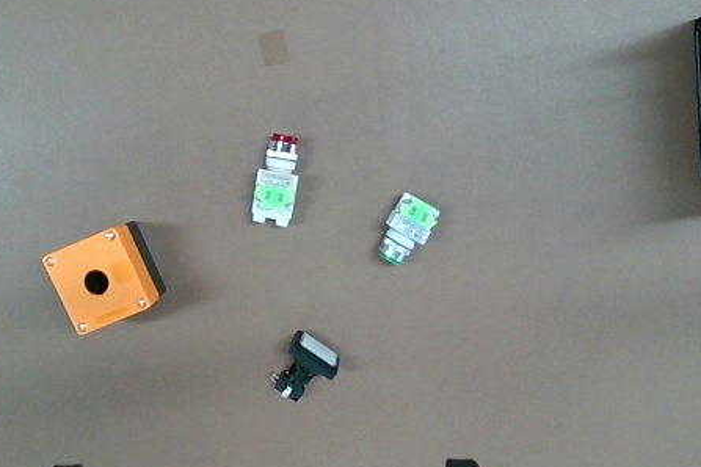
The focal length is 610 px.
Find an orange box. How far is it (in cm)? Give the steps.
Pixel: (105, 275)
Edges: (60, 298), (150, 259)
Size in the image = sqrt((150 - 60)^2 + (298 - 259)^2) = 98 px
Real size ≈ 8.5 cm
Distance from the camera = focal length * real size / size in the image = 610 * 8.5 / 98 = 52.9 cm
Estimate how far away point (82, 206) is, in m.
0.58
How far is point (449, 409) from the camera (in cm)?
61.2
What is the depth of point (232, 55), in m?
0.56
